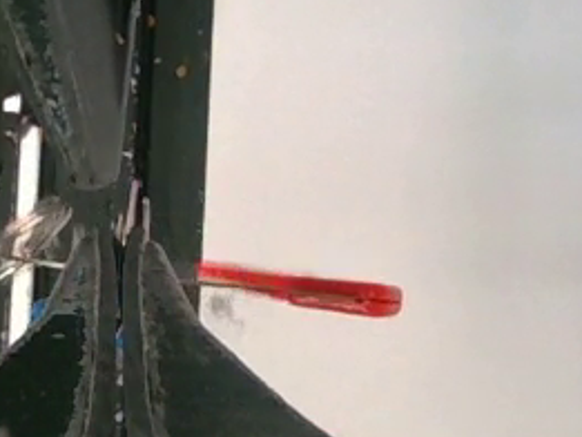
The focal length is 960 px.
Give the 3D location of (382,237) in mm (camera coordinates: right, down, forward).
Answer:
(42, 9, 490)

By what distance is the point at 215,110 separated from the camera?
488mm

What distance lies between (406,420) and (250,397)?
414mm

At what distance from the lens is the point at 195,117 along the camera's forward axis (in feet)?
1.60

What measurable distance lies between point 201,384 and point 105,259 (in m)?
0.04

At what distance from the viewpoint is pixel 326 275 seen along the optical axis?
0.49 meters

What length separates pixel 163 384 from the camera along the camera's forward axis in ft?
0.29

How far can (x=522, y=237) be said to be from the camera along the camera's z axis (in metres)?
0.49

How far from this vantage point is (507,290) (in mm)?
492

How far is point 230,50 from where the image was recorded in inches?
19.26

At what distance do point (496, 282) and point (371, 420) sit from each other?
9.0cm

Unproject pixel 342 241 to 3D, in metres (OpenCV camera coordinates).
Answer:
(0.023, 0.011, 0.489)

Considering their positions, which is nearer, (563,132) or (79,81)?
(79,81)

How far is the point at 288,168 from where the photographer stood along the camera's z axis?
48.9 cm

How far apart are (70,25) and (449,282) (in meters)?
0.38

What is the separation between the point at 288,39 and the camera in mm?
491

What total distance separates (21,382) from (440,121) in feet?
1.39

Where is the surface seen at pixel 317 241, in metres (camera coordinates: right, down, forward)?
(0.011, 0.011, 0.488)

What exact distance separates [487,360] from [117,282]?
395 millimetres
